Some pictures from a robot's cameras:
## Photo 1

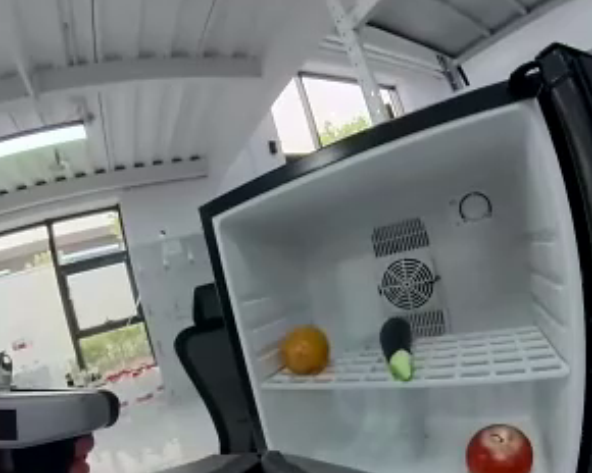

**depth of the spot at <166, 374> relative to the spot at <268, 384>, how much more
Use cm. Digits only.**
246

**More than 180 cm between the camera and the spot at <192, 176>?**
Yes.

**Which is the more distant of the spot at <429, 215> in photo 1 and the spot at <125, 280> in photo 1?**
spot at <125, 280> in photo 1

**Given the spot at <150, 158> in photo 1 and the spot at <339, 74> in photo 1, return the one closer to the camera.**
spot at <150, 158> in photo 1

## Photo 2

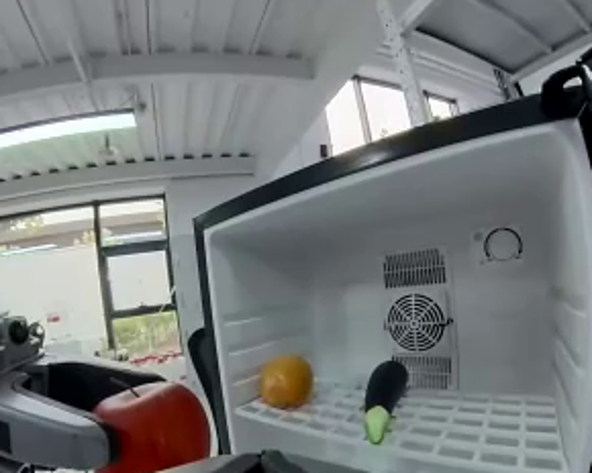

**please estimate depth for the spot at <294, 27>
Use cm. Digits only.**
205

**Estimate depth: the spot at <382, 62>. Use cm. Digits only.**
397

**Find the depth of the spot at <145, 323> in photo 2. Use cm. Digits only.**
321

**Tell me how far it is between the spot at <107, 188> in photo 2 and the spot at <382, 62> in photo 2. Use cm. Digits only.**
386

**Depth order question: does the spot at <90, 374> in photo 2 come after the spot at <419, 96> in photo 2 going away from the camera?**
No.

